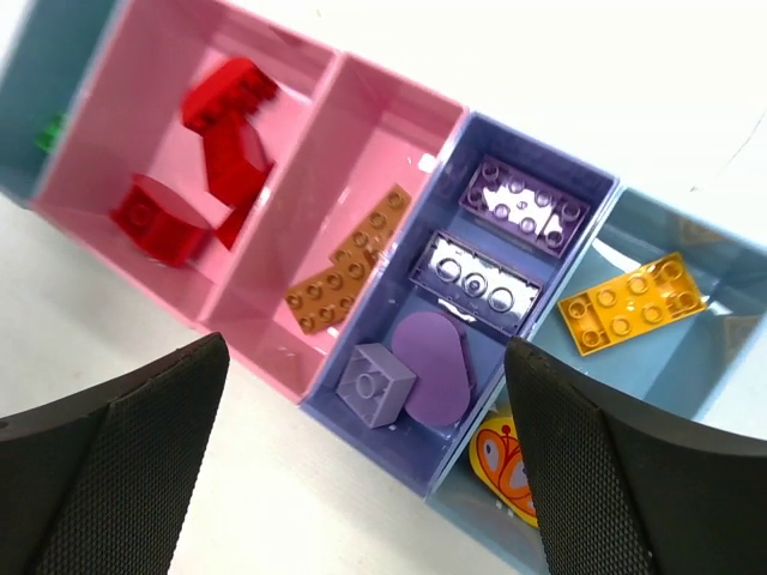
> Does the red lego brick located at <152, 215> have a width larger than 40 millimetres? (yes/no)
yes
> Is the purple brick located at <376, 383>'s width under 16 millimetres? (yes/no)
no
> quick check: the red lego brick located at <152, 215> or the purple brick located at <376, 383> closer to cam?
the purple brick
